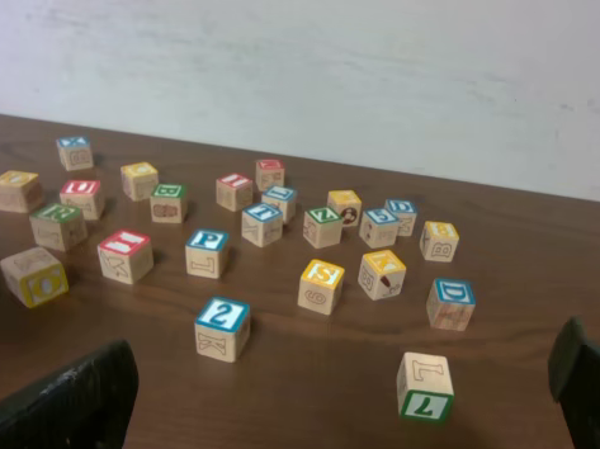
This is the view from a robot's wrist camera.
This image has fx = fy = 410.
(1) After a left-right flip of the image, is the cube seen at (424,374) to the right or left of the block seen at (223,318)? Answer in JSON.
Solution: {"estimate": "left"}
(2) If a person described the cube seen at (424,374) as being to the left of the block seen at (223,318) here, did they get it right? Answer in JSON.
Solution: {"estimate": "no"}
